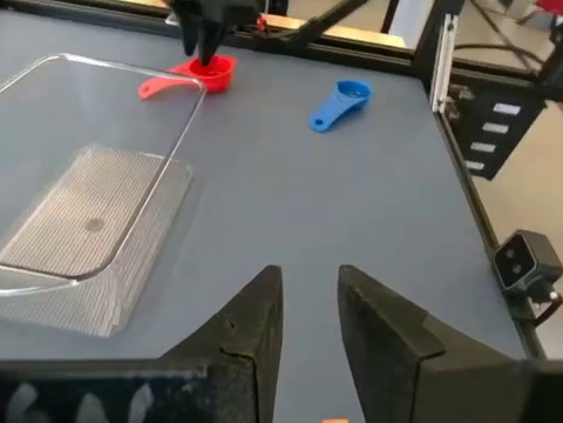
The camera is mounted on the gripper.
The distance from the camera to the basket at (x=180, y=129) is 47.1 cm.
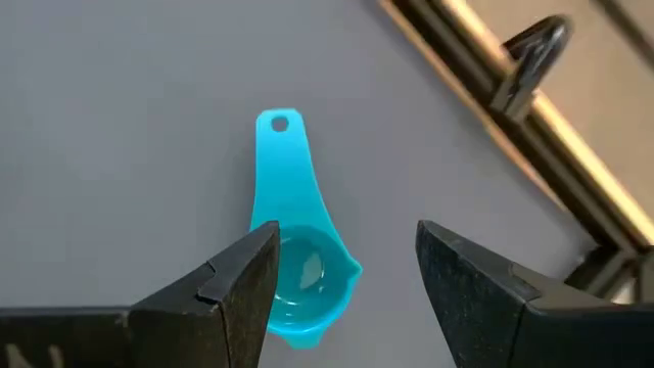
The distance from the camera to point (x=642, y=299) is 23.7 cm.
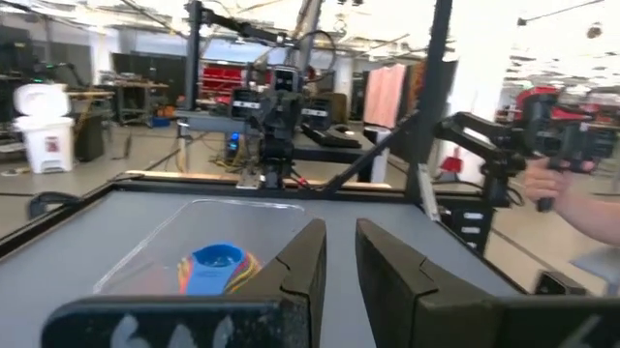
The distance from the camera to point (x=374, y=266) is 8.2 cm.
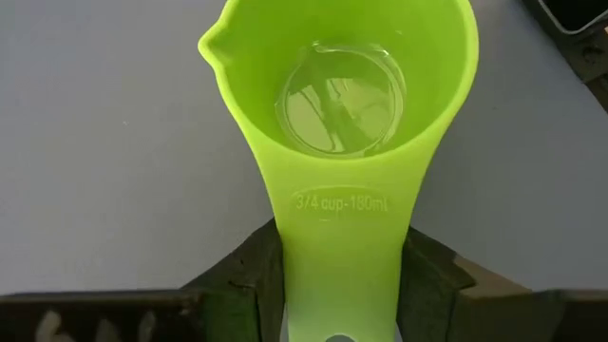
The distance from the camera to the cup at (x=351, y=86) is 12.1 cm.
